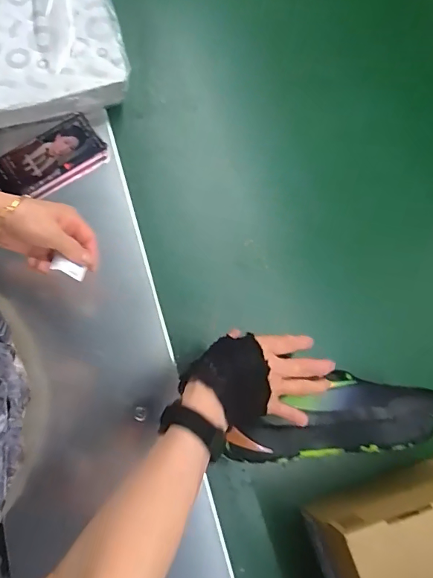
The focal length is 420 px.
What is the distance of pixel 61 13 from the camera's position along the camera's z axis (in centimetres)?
54.0

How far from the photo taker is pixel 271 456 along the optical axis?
0.483m

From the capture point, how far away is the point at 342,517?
48.5cm

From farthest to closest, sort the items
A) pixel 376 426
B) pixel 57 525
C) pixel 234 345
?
pixel 57 525 > pixel 376 426 > pixel 234 345

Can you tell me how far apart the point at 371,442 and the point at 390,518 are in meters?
0.068

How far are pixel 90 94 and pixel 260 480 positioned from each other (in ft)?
1.848

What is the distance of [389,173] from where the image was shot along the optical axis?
74.2 cm

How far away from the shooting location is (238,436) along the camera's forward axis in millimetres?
487

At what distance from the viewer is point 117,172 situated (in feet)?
1.890

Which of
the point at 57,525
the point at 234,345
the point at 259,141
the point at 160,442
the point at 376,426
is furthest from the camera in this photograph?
the point at 259,141

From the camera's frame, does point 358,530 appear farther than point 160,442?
Yes

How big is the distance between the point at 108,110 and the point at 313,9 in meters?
0.580

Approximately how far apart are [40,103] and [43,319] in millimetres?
349

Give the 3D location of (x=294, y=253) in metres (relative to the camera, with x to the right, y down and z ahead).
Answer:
(0.116, -0.063, 0.715)

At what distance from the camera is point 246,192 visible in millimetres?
706

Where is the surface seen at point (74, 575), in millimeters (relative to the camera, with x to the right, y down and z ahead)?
(-101, 195, 290)

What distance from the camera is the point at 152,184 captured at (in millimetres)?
656

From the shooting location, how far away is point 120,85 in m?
0.554

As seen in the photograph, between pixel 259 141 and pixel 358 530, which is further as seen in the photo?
pixel 259 141

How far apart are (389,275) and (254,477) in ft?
1.198

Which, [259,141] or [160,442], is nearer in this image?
[160,442]

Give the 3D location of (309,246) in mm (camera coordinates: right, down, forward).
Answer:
(140, -75, 718)

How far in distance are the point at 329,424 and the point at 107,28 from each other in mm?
607
